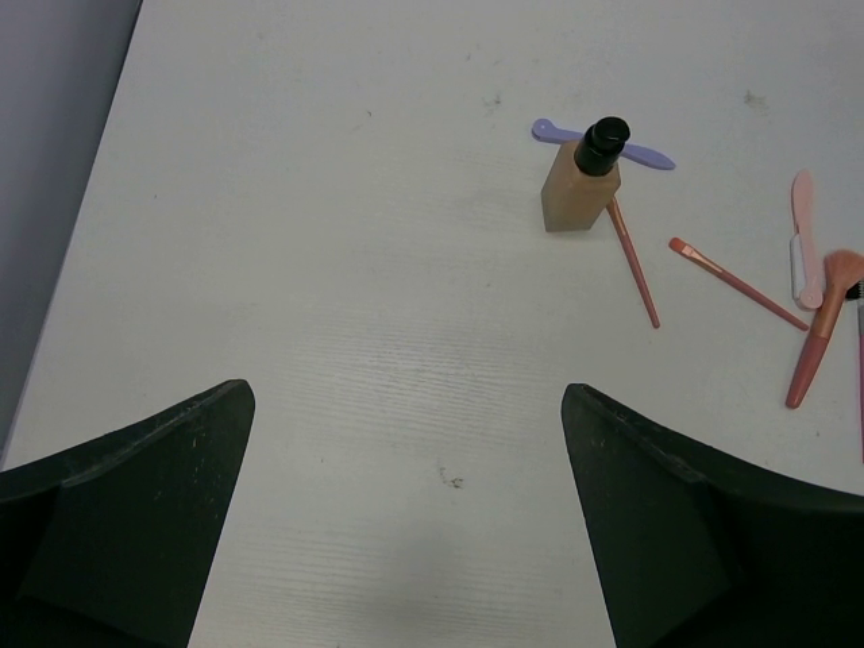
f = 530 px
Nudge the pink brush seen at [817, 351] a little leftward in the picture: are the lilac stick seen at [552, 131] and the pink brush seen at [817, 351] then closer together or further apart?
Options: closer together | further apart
closer together

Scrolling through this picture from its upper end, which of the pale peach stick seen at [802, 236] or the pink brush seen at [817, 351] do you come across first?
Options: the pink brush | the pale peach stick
the pale peach stick

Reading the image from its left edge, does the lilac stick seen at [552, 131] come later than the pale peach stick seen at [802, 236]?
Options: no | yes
no

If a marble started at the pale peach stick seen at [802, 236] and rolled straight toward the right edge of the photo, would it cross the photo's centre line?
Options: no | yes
no

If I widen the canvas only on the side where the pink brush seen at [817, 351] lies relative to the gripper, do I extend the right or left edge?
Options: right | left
right

